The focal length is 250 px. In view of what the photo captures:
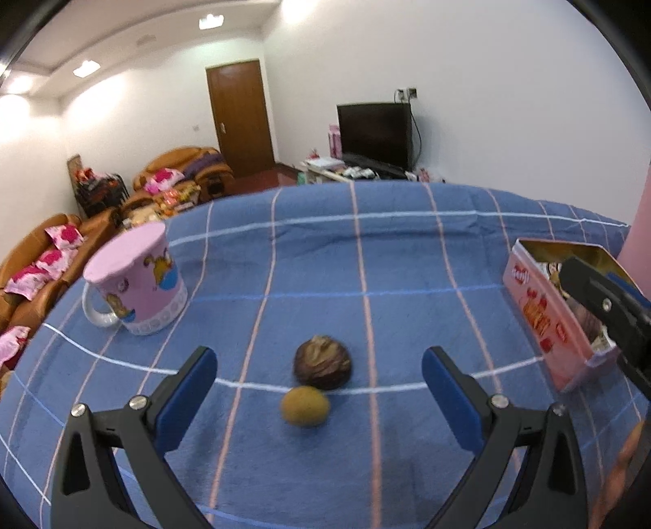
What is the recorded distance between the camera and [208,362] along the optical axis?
9.8cm

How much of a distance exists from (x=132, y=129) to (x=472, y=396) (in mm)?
4470

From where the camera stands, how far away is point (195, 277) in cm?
26.4

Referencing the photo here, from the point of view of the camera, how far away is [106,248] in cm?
19.0

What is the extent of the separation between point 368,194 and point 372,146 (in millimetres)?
1549

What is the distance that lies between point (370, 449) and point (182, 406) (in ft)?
0.337

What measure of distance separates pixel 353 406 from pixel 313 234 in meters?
0.174

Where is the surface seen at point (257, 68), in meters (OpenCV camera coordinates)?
(-0.995, -3.451, 2.922)

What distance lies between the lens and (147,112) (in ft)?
8.197

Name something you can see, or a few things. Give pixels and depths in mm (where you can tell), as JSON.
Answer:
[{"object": "small yellow-green fruit", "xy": [305, 406], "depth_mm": 124}, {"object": "upturned pink mug", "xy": [138, 281], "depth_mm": 174}, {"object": "tin", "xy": [541, 322]}, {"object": "blue checked cloth", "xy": [309, 277], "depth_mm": 237}, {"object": "dark brown round fruit", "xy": [322, 366], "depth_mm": 143}]

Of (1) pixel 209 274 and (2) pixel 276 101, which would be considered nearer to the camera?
(1) pixel 209 274

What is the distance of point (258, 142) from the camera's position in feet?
12.063

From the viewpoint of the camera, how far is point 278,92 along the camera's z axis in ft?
9.641

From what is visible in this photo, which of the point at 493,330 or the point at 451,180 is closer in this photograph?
the point at 493,330

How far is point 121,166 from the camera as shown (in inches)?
106.04

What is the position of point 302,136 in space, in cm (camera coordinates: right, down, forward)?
(-20.7, -182.6, 282.6)

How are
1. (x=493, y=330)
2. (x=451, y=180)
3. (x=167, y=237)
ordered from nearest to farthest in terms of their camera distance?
(x=493, y=330) < (x=167, y=237) < (x=451, y=180)

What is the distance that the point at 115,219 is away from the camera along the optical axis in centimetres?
228.4
